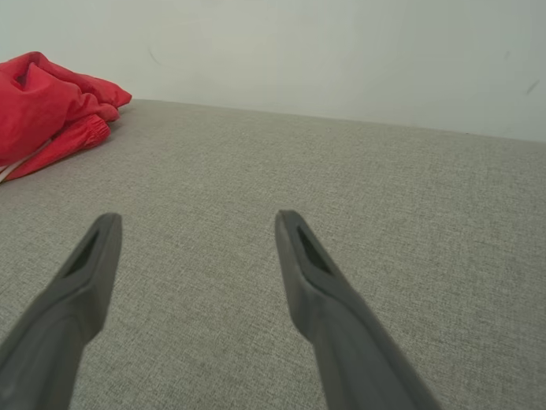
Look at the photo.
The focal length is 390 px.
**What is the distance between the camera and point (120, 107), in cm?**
50.2 cm

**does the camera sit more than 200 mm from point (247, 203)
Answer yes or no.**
yes

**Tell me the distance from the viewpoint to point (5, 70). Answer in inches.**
13.1 in

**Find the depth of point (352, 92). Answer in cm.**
54.9 cm

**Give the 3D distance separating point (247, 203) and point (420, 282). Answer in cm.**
12.0 cm

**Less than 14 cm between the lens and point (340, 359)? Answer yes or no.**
yes

